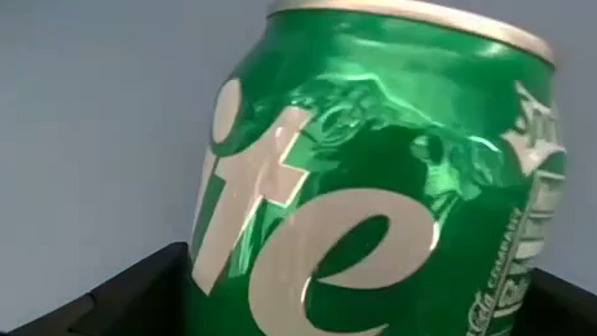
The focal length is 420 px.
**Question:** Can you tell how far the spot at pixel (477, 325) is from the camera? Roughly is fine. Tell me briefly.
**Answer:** Maybe 7 centimeters.

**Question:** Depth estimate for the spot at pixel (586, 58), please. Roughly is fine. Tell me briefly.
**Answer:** Roughly 11 centimeters.

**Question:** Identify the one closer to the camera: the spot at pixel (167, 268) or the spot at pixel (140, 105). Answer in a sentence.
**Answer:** The spot at pixel (167, 268) is in front.

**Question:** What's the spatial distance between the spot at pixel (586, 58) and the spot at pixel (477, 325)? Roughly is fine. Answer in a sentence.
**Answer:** It's about 8 centimeters.

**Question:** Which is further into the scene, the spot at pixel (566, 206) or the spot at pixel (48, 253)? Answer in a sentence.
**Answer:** The spot at pixel (48, 253) is further away.

